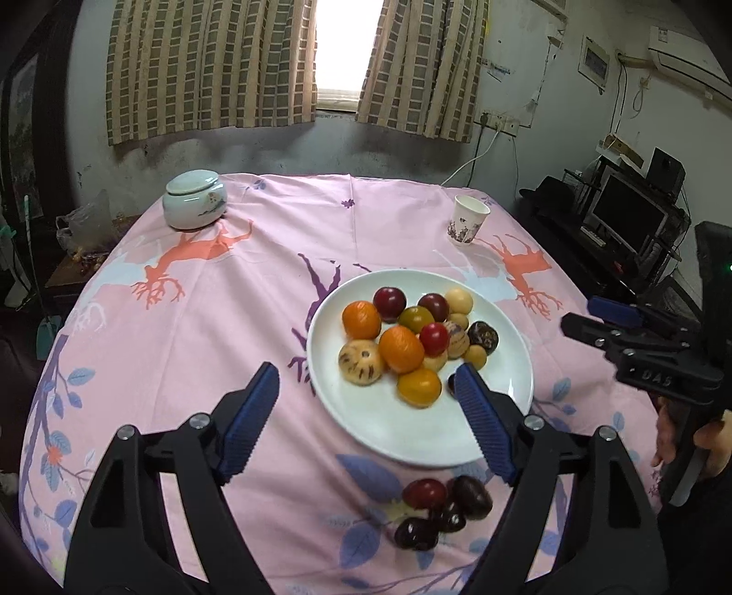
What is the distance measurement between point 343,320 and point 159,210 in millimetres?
501

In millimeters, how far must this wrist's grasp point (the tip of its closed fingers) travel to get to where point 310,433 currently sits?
143

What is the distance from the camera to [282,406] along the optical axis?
0.797 feet

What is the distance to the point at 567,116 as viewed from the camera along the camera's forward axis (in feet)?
3.200

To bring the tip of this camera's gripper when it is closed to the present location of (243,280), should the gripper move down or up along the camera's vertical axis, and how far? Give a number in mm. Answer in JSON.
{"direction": "up", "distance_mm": 48}

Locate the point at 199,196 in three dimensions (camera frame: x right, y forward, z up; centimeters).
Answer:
(-29.7, 41.8, 16.8)

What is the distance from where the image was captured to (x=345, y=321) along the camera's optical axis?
0.958 ft

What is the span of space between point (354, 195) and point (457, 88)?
2.203 feet

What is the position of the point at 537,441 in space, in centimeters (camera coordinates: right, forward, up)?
(5.1, 6.3, -4.4)

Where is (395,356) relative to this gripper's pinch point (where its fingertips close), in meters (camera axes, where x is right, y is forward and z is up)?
(0.027, 0.115, -0.024)

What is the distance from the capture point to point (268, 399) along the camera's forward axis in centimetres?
10.2

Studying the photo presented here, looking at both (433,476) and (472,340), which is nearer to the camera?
(433,476)

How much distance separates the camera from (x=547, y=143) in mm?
1081

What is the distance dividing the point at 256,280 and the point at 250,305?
0.144ft

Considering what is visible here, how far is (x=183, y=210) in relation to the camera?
413 millimetres

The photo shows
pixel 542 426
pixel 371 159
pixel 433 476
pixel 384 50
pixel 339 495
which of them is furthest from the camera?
pixel 371 159

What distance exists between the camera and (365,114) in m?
0.863

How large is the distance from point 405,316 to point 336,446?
159 mm

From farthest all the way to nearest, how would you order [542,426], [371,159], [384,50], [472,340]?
1. [371,159]
2. [384,50]
3. [472,340]
4. [542,426]

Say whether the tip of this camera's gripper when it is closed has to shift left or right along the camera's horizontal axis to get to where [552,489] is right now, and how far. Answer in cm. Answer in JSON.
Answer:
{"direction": "right", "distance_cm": 4.6}

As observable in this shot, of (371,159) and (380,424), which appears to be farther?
(371,159)

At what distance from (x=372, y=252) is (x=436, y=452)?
323 mm

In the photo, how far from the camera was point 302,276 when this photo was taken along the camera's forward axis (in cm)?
38.8

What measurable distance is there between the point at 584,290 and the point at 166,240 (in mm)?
1319

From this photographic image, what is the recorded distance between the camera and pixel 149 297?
0.310 metres

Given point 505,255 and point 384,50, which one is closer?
point 505,255

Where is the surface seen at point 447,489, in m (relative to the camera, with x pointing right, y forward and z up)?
(0.071, 0.193, -0.174)
